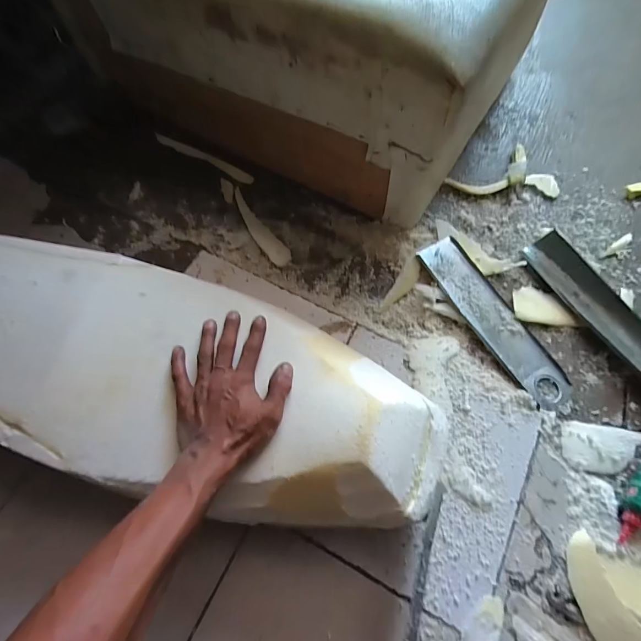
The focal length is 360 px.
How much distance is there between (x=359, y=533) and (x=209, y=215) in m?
0.566

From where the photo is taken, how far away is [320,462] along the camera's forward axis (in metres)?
0.364

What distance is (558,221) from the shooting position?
2.060 feet

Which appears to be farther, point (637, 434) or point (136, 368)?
point (637, 434)

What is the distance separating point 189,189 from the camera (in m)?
0.680

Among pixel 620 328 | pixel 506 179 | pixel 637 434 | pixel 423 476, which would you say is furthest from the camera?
pixel 506 179

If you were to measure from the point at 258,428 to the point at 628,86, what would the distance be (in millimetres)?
996

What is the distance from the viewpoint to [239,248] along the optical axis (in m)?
0.631

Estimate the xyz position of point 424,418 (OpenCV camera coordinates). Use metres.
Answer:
(0.116, 0.110, 0.402)

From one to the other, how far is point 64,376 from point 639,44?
125.5 centimetres

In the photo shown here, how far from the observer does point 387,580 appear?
0.435 meters

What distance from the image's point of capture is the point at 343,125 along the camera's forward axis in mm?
508

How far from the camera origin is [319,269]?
2.011ft

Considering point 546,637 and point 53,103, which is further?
point 53,103

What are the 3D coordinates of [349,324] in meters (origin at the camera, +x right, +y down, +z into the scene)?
(0.046, 0.006, 0.566)

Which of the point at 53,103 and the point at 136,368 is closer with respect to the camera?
the point at 136,368

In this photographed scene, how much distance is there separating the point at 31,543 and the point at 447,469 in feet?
1.844

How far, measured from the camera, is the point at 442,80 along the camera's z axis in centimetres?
38.8

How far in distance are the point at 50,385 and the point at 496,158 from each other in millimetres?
796

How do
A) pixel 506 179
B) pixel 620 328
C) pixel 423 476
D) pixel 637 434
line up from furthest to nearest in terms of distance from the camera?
pixel 506 179 → pixel 620 328 → pixel 637 434 → pixel 423 476

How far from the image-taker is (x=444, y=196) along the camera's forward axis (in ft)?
2.149

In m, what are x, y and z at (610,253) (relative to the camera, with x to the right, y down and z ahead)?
(0.488, -0.114, 0.605)

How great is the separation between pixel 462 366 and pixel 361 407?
24.3cm
